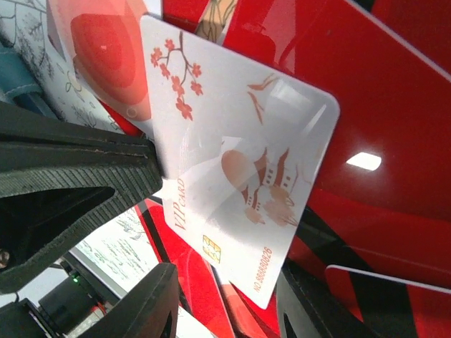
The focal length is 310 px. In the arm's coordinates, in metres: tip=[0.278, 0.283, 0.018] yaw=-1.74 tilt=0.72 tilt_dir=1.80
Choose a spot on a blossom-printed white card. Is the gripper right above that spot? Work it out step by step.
Blossom-printed white card: pixel (243, 121)
Going straight down, the gripper lands at: (250, 257)
Gap right in the picture ≈ -0.003 m
Gap up in the picture ≈ 0.050 m
Picture right, in the arm's axes = (cos(yaw), sin(yaw)) = (cos(-1.74), sin(-1.74)) = (-0.168, -0.986)
Picture up, in the arm's axes = (-sin(yaw), cos(yaw)) = (0.986, -0.168)
Move = gap right × picture right + gap up × picture up = -0.003 × (-0.168, -0.986) + 0.050 × (0.986, -0.168) = (0.050, -0.005) m
Target = tip + move = (0.278, 0.283) + (0.050, -0.005) = (0.328, 0.278) m
Length of the move = √(0.050² + (-0.005)²) = 0.050 m
Lined up (within 0.02 m)? 0.050 ≥ 0.02, so no
